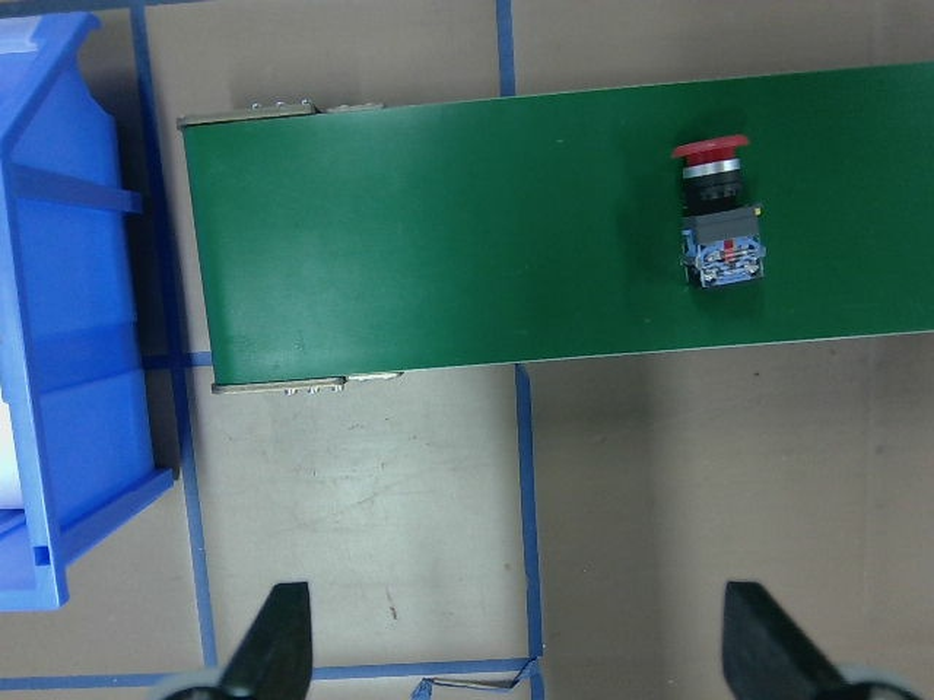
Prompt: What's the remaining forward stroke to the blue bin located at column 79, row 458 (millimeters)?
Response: The blue bin located at column 79, row 458 is 221 millimeters ahead.

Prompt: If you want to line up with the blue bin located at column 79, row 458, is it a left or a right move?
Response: The blue bin located at column 79, row 458? left.

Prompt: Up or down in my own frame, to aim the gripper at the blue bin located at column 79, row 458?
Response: The gripper should go down.

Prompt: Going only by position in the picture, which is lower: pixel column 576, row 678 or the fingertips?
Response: In the picture, pixel column 576, row 678 appears lower than the fingertips.

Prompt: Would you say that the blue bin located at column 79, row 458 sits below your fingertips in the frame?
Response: No.

